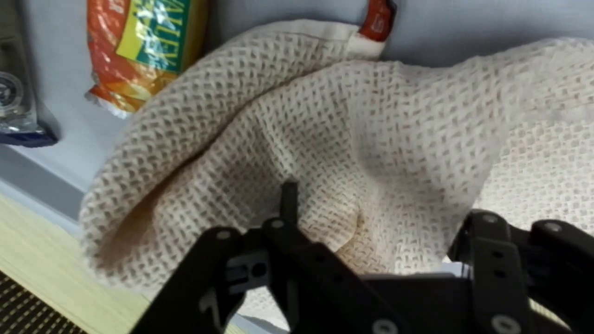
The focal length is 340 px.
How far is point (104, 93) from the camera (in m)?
0.150
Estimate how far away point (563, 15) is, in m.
0.133
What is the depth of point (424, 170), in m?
0.124
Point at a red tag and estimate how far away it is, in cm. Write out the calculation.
Pixel: (376, 28)
Opposite edges: (367, 15), (392, 23)
Apparent size = √((392 − 367)² + (23 − 15)²) = 26 px
Actual size ≈ 1.1 cm
Depth = focal length × actual size / apparent size = 340 × 1.1 / 26 = 14.4 cm
